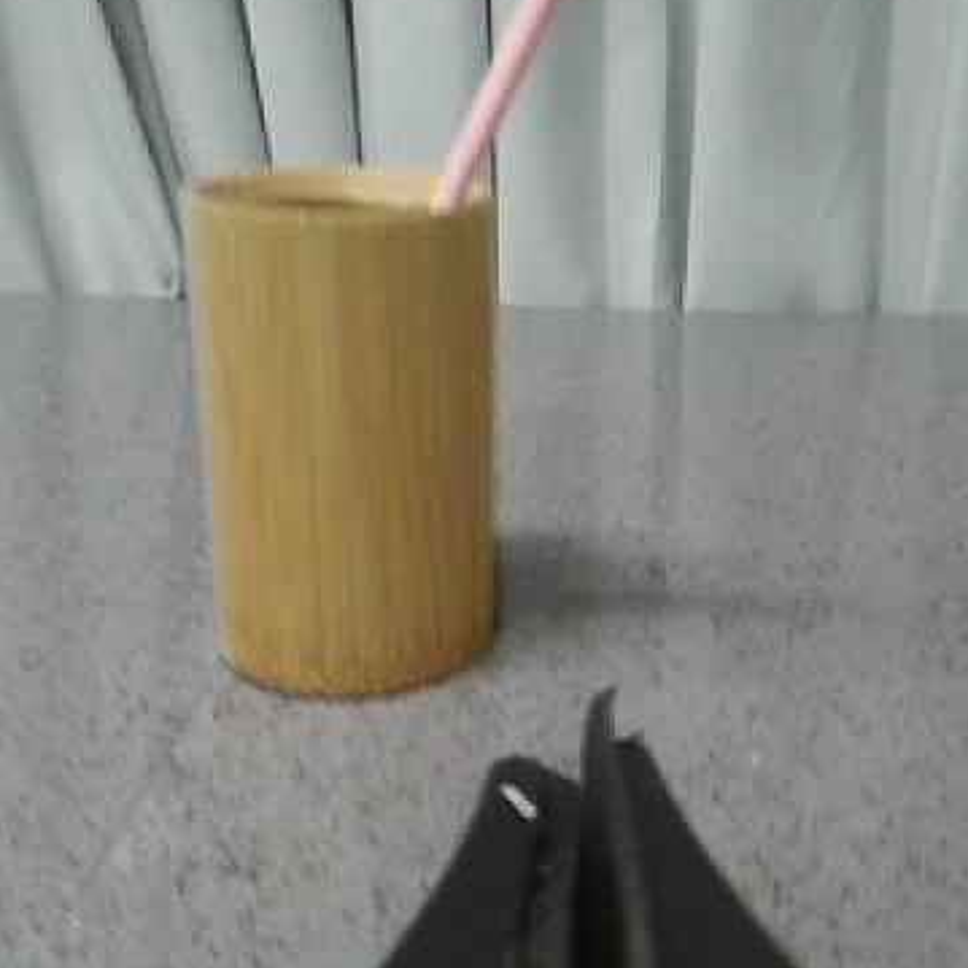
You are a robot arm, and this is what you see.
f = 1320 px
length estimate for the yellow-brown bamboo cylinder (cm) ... 15
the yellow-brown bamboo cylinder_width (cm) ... 8
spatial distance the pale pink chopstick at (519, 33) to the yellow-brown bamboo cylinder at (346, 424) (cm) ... 10
